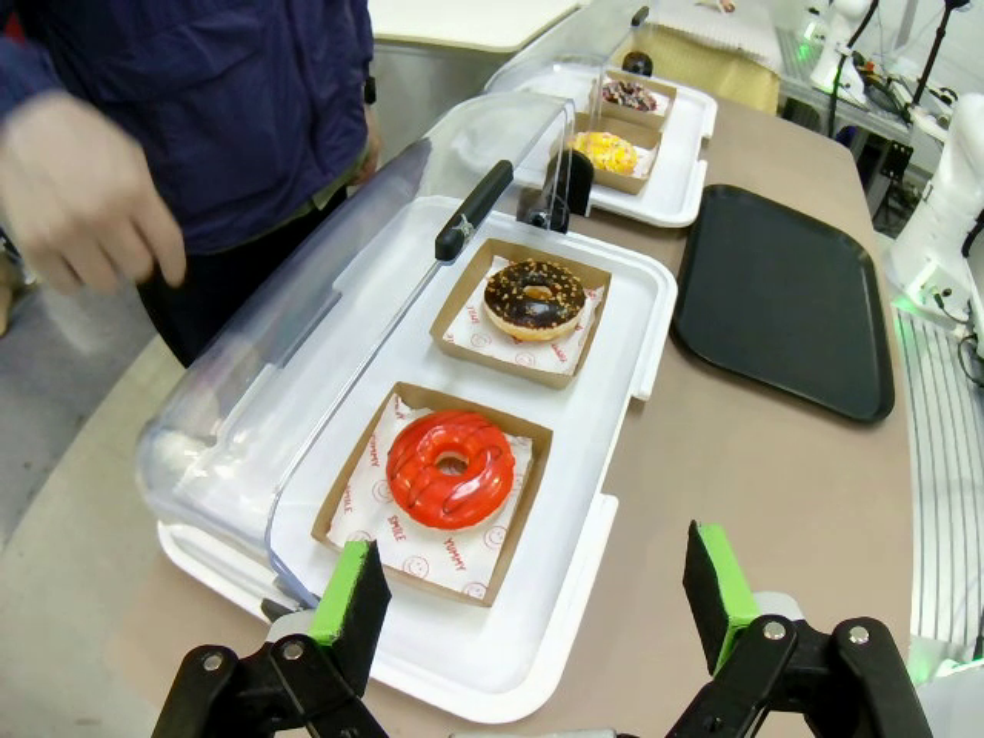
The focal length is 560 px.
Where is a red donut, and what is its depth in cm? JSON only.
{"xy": [446, 500], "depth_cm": 36.7}
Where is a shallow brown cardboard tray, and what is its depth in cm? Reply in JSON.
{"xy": [415, 395], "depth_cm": 43.2}
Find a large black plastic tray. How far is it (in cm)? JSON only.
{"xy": [777, 306], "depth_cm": 56.4}
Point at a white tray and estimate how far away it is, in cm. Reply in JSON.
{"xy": [486, 664], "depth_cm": 33.1}
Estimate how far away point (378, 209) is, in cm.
33.5
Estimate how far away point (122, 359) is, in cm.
152.6
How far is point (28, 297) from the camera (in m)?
1.687
